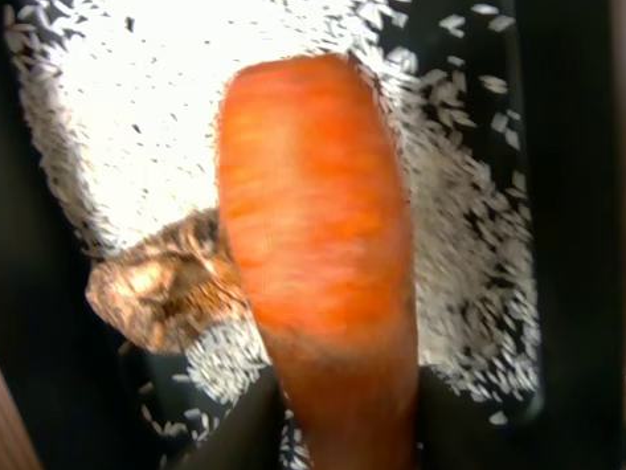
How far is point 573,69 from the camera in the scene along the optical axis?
0.121m

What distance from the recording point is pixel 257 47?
0.146m

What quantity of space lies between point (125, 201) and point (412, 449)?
0.127 metres

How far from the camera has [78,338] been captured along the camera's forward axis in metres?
0.166

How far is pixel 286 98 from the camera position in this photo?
2.43 inches

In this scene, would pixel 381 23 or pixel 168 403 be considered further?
pixel 168 403

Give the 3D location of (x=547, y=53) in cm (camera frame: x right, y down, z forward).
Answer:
(7.5, -5.8, 13.1)

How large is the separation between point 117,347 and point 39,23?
4.59 inches

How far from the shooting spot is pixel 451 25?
0.469 ft

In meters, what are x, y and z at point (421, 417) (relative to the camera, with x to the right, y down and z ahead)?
(0.022, 0.036, 0.083)

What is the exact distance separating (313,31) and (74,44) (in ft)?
0.257

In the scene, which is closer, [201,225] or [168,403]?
[201,225]

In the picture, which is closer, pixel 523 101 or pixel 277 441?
pixel 277 441

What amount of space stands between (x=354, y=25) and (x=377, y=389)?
0.393ft

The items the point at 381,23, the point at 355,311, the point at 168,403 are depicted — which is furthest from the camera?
the point at 168,403

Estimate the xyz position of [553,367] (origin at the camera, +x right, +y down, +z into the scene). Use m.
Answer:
(0.098, 0.054, 0.166)

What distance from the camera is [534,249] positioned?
16.1 centimetres

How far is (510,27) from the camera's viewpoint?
0.142 m

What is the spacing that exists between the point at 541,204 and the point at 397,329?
4.27 inches

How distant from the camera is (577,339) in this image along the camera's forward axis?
0.480 ft

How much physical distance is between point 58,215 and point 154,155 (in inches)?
1.63

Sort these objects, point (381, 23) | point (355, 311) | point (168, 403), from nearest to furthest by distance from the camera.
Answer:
point (355, 311), point (381, 23), point (168, 403)

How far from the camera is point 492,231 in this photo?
0.160 meters
